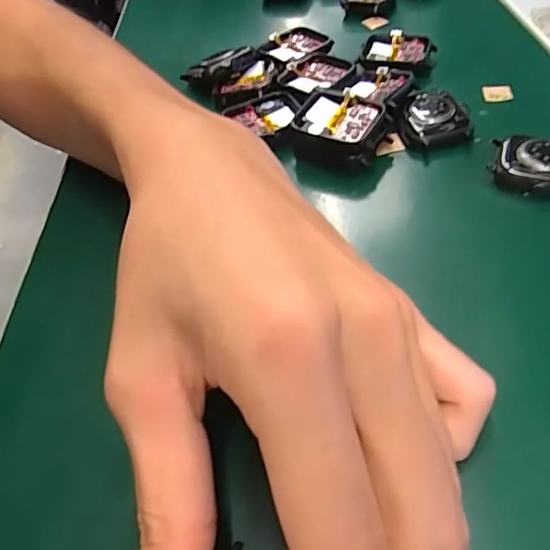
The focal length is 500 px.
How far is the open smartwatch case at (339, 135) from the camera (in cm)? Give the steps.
Endpoints: (291, 128), (388, 128)
Physical size: about 5.0 cm
Size in pixels = 388 - 291 = 97 px
Distance from the camera = focal length * physical size / size in pixels = 500 * 5.0 / 97 = 25.8 cm
